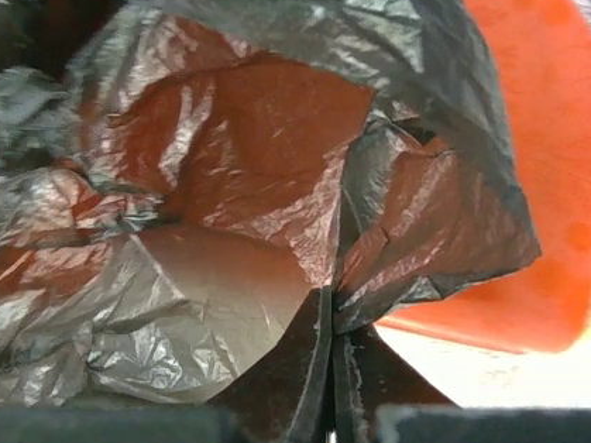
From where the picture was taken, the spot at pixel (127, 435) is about 33 millimeters away.
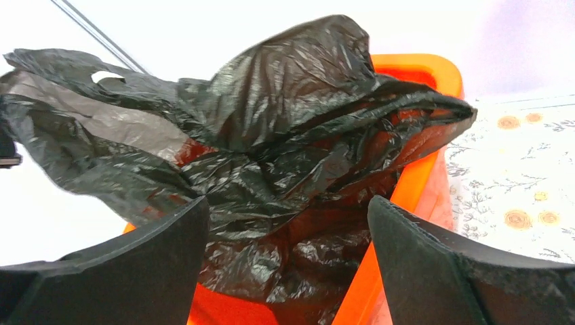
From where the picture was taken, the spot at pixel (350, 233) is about 287 millimeters away.
